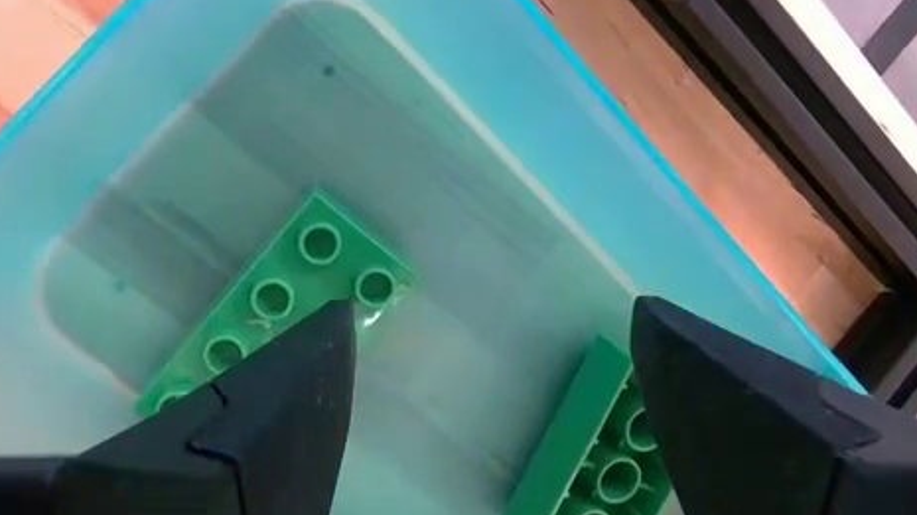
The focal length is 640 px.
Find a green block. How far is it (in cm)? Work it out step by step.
Location: (592, 490)
Opposite edges: (540, 441), (661, 504)
Span in the image = sqrt((661 - 540)**2 + (504 - 441)**2) = 136 px
Physical span ~ 3.8 cm
Depth = focal length * physical span / span in the image = 640 * 3.8 / 136 = 17.9 cm
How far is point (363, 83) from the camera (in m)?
0.16
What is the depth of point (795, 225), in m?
0.20
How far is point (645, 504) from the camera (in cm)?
18.0
